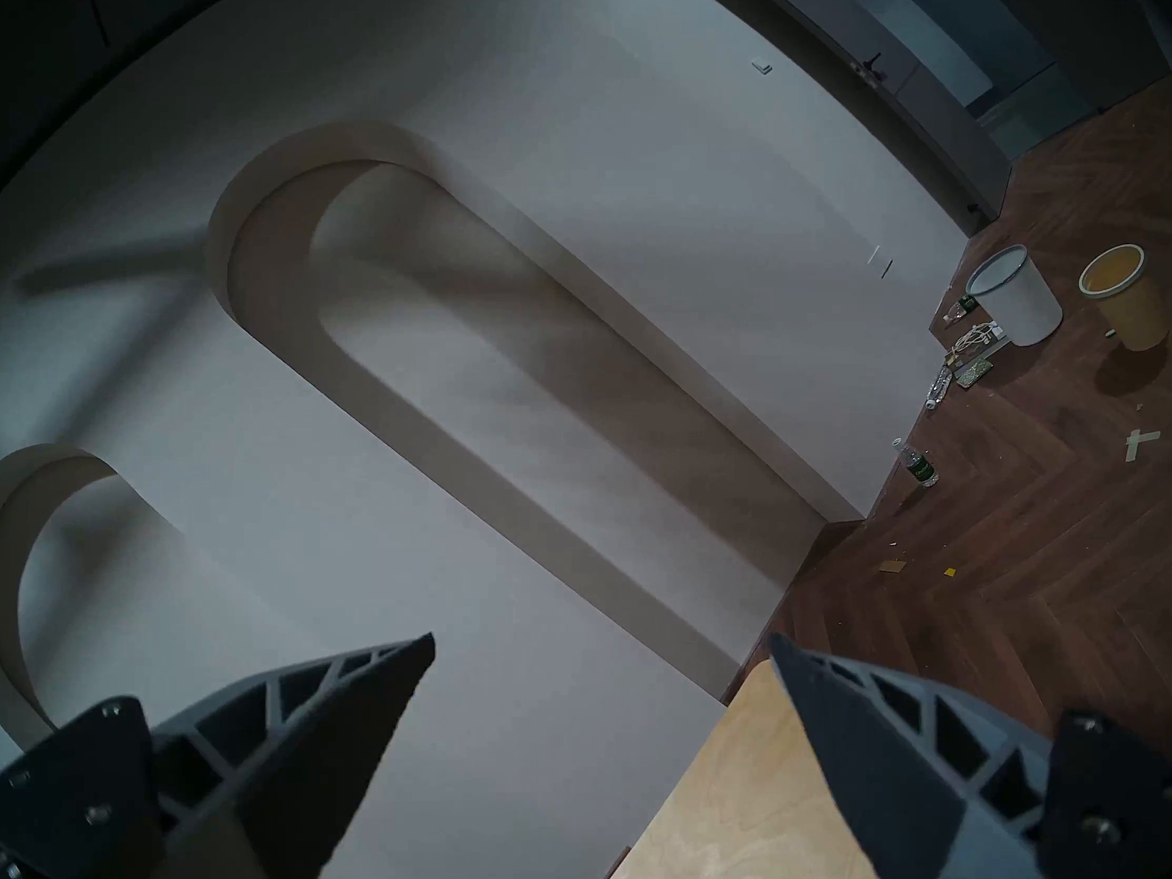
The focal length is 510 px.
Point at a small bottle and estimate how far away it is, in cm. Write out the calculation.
Pixel: (911, 457)
Endpoints: (894, 440), (935, 483)
Size in pixels = √((935 − 894)² + (483 − 440)²) = 59 px
True size ≈ 18.4 cm
Distance = focal length × true size ÷ size in pixels = 510 × 18.4 ÷ 59 = 159.1 cm
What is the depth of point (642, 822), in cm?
137.3
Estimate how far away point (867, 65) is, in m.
2.035
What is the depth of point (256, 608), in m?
1.323
